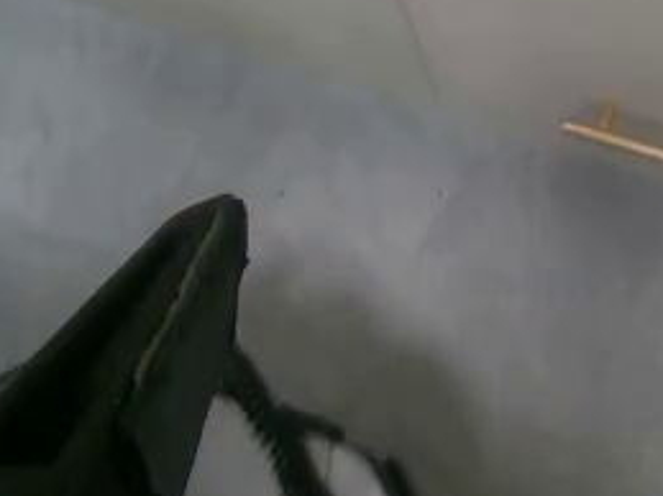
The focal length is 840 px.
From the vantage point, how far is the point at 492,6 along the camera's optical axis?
0.513m

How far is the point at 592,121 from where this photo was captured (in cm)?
60.4

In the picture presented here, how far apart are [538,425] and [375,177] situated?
303mm

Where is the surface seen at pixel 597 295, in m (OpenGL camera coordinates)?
(0.255, -0.046, -0.772)

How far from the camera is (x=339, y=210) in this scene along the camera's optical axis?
879 millimetres

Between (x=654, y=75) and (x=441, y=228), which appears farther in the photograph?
(x=441, y=228)

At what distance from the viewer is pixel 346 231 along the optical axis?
0.870m

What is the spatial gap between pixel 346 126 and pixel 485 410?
33.6 centimetres

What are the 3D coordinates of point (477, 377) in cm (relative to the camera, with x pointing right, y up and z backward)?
(14.1, -12.4, -79.0)

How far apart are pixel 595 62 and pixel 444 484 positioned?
43.3 centimetres

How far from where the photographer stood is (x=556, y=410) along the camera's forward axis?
75.7 cm

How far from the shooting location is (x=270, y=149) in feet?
3.038

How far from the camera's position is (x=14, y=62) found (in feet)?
3.522

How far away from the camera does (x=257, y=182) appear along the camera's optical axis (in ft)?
3.019

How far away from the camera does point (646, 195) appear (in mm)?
791

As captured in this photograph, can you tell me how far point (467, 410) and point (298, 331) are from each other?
0.613 ft

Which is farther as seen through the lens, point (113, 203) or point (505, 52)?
point (113, 203)

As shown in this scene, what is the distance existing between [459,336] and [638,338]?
172mm

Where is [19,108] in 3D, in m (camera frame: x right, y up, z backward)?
(-0.349, 0.162, -1.051)

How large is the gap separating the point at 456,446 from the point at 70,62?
635mm
